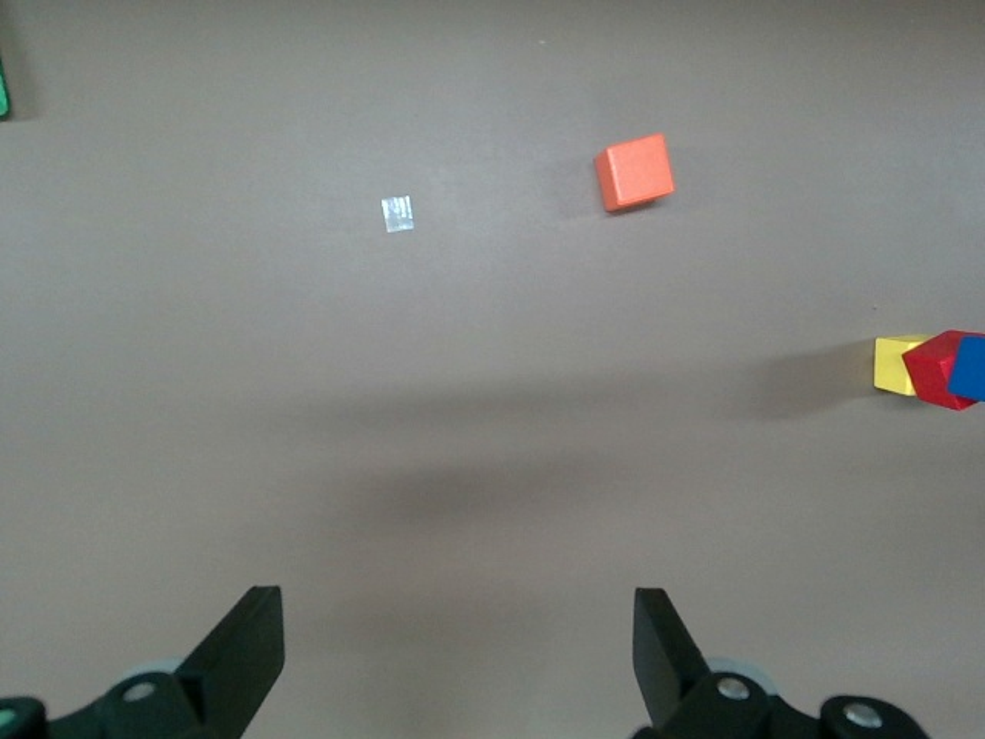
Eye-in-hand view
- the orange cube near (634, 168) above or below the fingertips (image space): above
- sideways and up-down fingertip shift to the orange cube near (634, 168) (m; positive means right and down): (0.124, -0.205)
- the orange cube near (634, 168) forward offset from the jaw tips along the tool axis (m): 0.351
